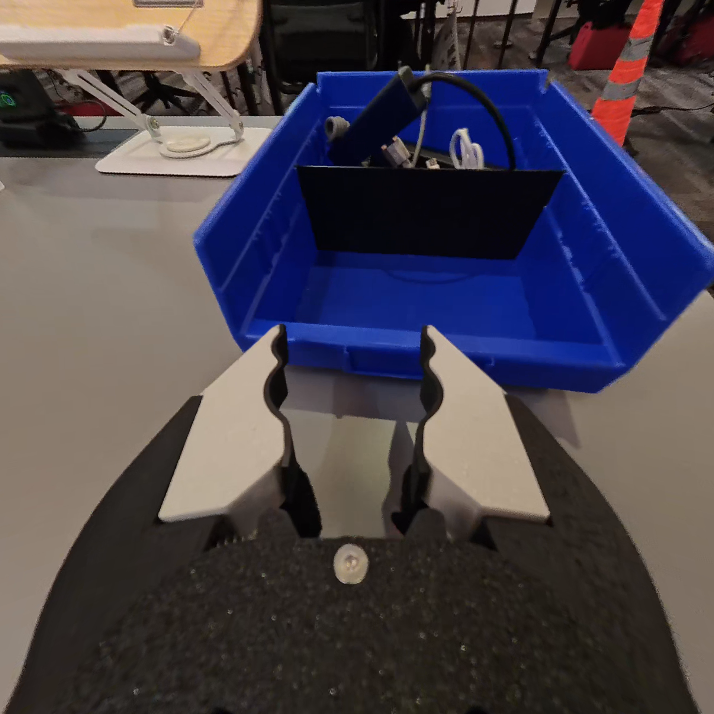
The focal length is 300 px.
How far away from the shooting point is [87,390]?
20.9 cm

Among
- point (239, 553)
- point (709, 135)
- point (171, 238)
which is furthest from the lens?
point (709, 135)

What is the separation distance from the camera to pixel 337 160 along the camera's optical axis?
0.929 ft

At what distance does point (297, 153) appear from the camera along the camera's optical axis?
23.9 centimetres

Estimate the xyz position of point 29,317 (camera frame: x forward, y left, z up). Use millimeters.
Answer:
(253, 277, 34)

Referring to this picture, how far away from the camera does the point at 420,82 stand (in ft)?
0.65

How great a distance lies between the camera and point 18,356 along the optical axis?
0.23 m

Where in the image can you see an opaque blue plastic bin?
[618, 270]

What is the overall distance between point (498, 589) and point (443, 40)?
8.187 feet

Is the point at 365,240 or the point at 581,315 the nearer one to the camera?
the point at 581,315

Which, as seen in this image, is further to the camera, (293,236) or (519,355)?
(293,236)

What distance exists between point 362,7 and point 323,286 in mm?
1734

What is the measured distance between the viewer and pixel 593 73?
2.88m

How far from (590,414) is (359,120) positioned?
27.1cm

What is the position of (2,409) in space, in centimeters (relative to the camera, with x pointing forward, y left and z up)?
(20.3, 24.0, -3.5)

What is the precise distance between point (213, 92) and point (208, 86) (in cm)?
1.3

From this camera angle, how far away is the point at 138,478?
0.07 m

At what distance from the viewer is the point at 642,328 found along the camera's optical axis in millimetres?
139
